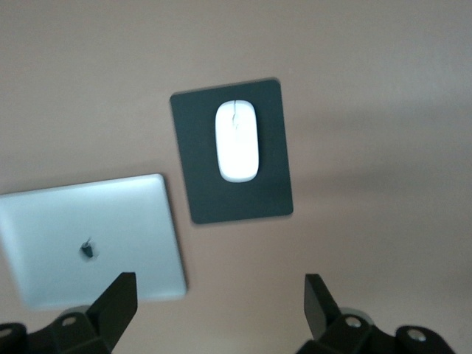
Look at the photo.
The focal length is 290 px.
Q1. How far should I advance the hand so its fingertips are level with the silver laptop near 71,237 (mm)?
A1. The silver laptop near 71,237: 307 millimeters.

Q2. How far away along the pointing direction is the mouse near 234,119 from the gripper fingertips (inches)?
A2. 9.7 inches in the pointing direction.

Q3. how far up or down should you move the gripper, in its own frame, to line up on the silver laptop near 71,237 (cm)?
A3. Move 6.2 centimeters down.

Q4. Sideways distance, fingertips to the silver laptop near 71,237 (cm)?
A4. Maybe 27.1 centimeters to the left.

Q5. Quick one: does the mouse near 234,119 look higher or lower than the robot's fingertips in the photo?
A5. The mouse near 234,119 is higher in the photo.

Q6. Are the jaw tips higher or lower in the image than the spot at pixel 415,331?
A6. In the image, the jaw tips appear higher than the spot at pixel 415,331.

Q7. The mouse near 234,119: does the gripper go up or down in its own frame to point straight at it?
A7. It's up.

